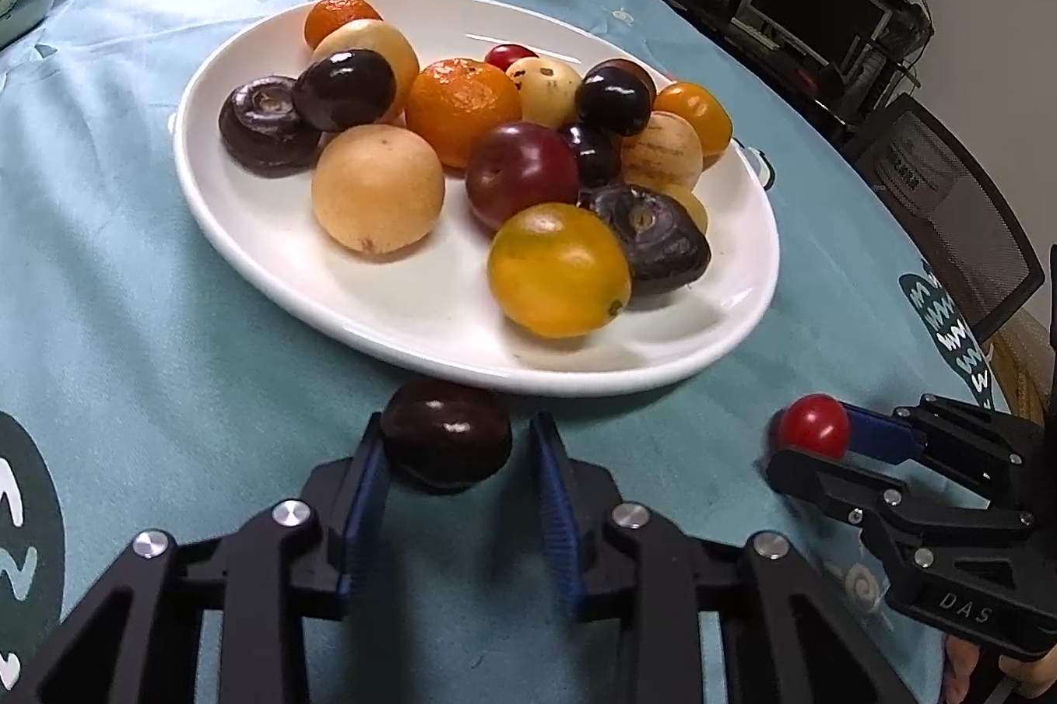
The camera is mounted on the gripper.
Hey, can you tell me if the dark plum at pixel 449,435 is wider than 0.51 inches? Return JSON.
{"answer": true}
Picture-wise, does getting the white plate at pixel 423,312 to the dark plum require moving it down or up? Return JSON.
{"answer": "down"}
